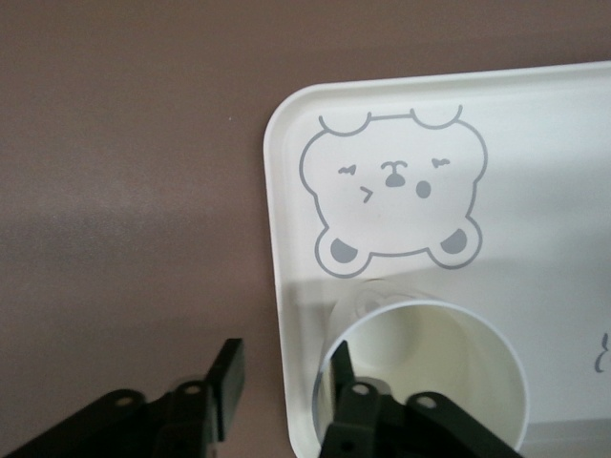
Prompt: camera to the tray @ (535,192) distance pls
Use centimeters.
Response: Estimated at 20.5 centimeters.

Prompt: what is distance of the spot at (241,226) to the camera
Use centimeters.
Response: Estimated at 20.8 centimeters.

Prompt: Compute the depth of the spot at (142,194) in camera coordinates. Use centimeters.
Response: Roughly 20.7 centimeters.

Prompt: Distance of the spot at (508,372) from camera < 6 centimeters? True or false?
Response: false

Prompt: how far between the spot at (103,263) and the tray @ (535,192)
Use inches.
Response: Roughly 9.7 inches in a straight line.

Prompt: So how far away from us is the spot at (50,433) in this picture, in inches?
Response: It's about 3.8 inches away.

